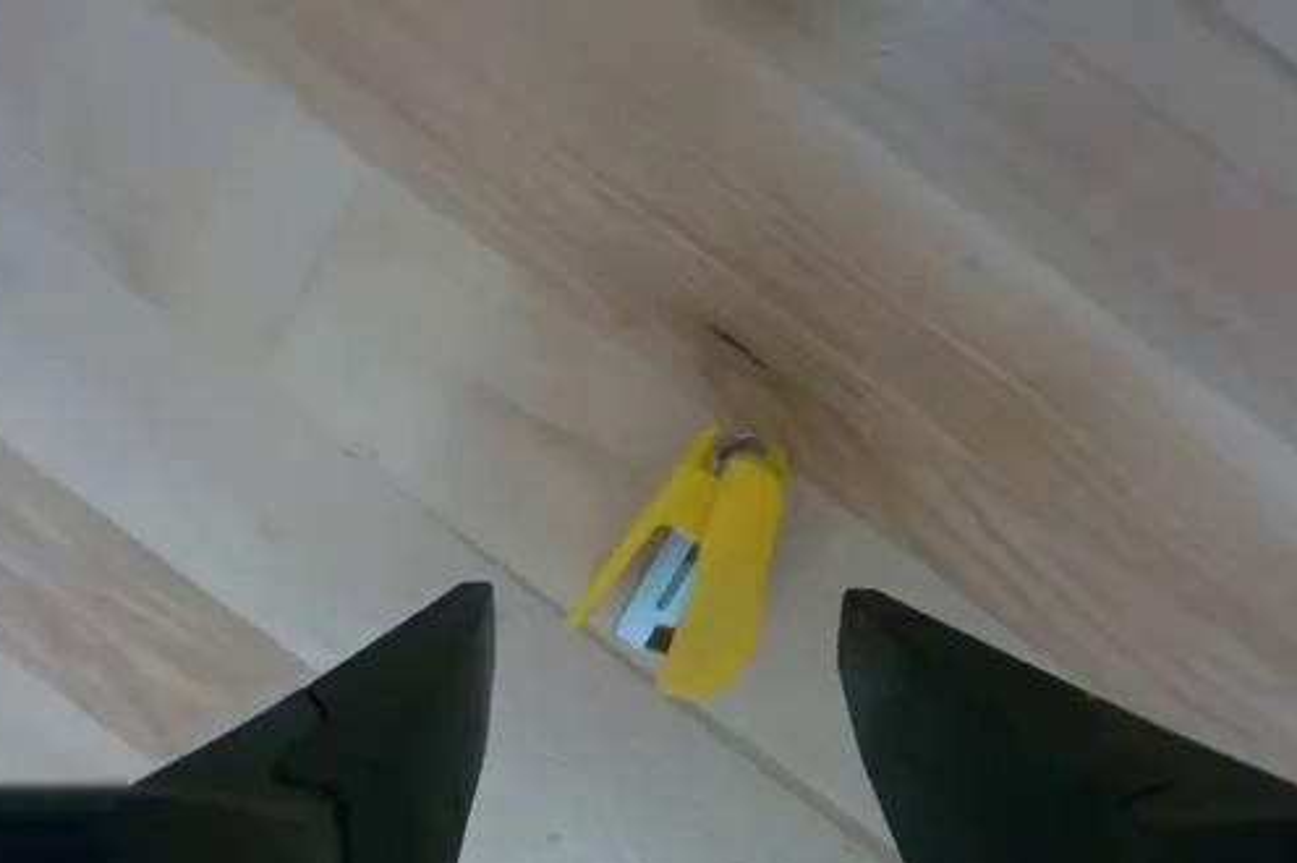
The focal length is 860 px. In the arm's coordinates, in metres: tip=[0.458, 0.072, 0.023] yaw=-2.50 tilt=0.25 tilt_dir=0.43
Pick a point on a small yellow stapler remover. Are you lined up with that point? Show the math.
Small yellow stapler remover: pixel (689, 618)
Going straight down, the gripper lands at: (692, 573)
Offset right in the picture ≈ 0.000 m
Offset up in the picture ≈ -0.007 m
Picture right, in the arm's axes = (cos(yaw), sin(yaw)) = (cos(-2.50), sin(-2.50)) = (-0.801, -0.598)
Picture up, in the arm's axes = (-sin(yaw), cos(yaw)) = (0.598, -0.801)
Move = offset right · picture right + offset up · picture up = 0.000 · (-0.801, -0.598) + (-0.007) · (0.598, -0.801) = (-0.004, 0.006) m
Target = tip + move = (0.458, 0.072) + (-0.004, 0.006) = (0.454, 0.078) m
Length of the move = √((-0.004)² + 0.006²) = 0.007 m
Lined up (within 0.02 m)? 0.007 < 0.02, so yes
